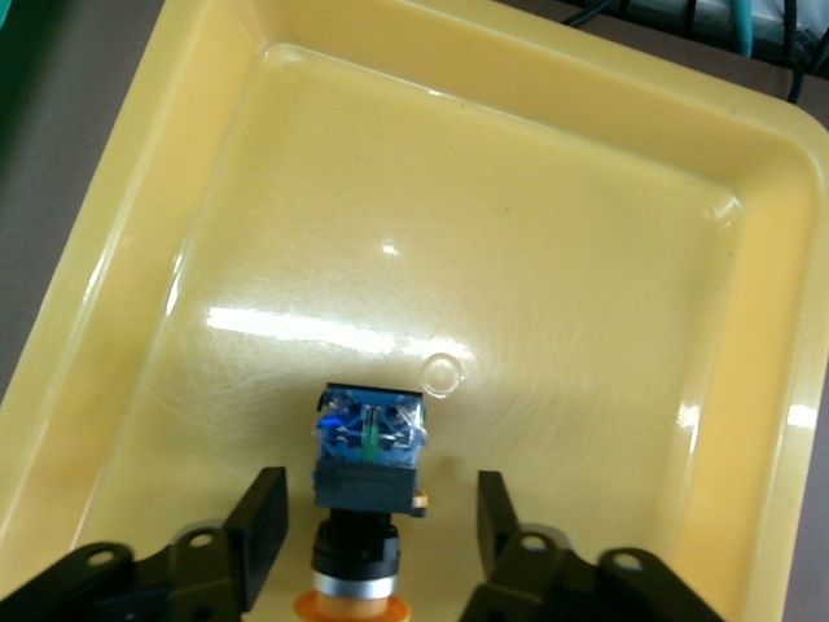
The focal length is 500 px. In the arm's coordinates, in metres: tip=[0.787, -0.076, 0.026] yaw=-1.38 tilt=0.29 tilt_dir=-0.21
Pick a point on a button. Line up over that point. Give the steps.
Button: pixel (369, 454)
Going straight down, the gripper lands at: (384, 495)
Offset right in the image ~ -0.004 m
Offset up in the image ~ 0.014 m
Image right, in the arm's axes = (cos(yaw), sin(yaw)) = (cos(-1.38), sin(-1.38)) = (0.190, -0.982)
Image up, in the arm's axes = (-sin(yaw), cos(yaw)) = (0.982, 0.190)
Move = offset right * image right + offset up * image up = -0.004 * (0.190, -0.982) + 0.014 * (0.982, 0.190) = (0.013, 0.007) m
Target = tip + move = (0.787, -0.076) + (0.013, 0.007) = (0.800, -0.069) m
Length of the move = sqrt(0.013**2 + 0.007**2) = 0.015 m
Lined up to begin with (within 0.02 m)? 0.015 < 0.02, so yes
